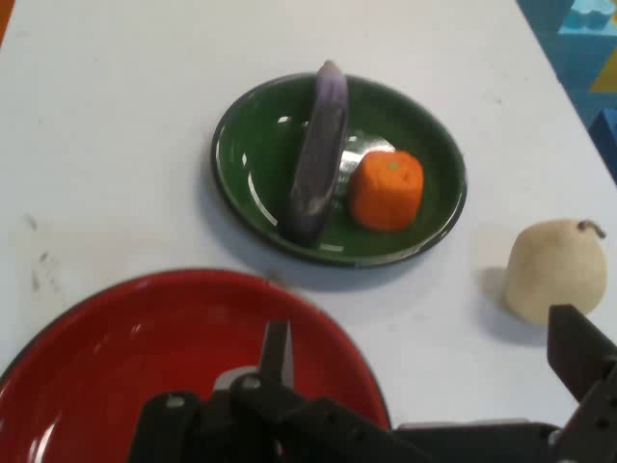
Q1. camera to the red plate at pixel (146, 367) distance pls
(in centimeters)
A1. Looks like 39.6 centimeters.

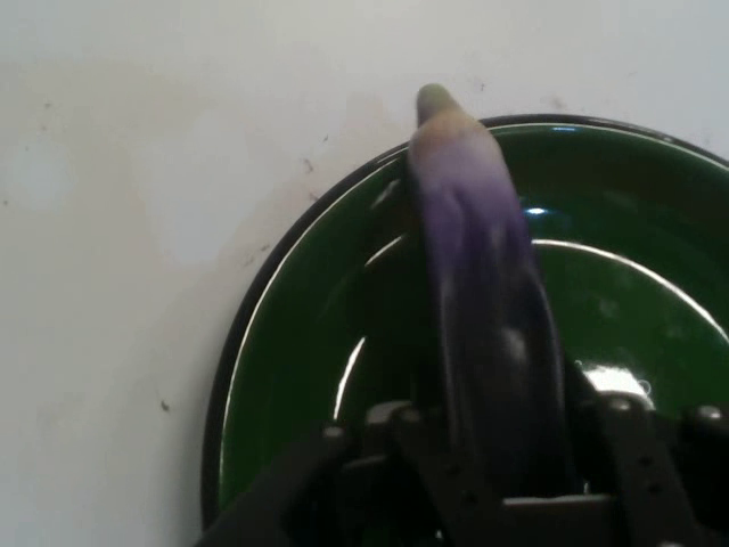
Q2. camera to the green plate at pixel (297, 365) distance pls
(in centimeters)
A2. Looks like 21.8 centimeters.

